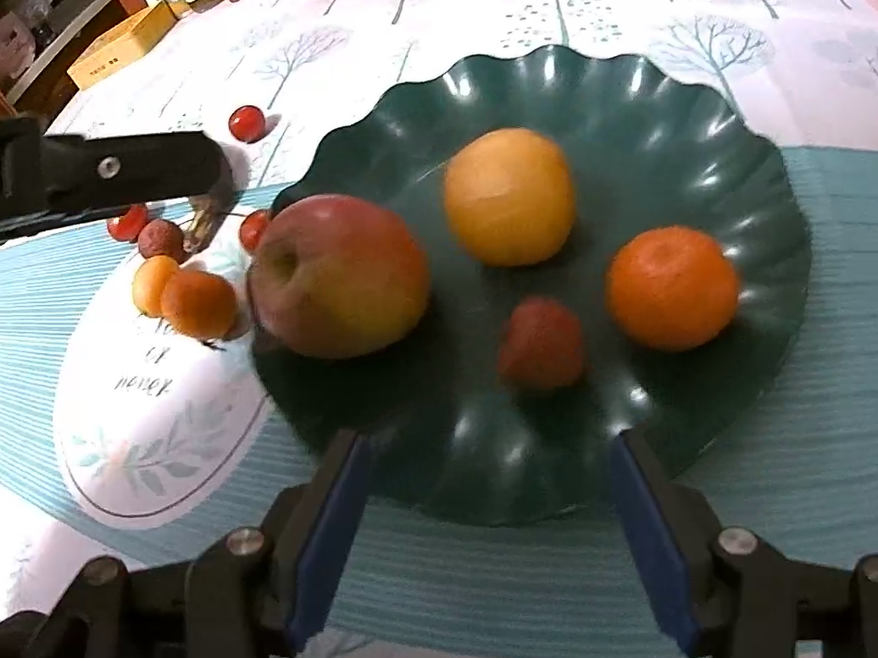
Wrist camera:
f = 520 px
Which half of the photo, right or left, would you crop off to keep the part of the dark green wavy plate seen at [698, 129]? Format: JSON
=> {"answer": "left"}
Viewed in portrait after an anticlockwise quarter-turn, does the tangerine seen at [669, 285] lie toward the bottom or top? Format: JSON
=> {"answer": "top"}
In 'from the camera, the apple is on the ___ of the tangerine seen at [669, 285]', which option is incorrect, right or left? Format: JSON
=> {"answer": "right"}
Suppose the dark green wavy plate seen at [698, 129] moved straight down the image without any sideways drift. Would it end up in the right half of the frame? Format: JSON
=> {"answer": "yes"}
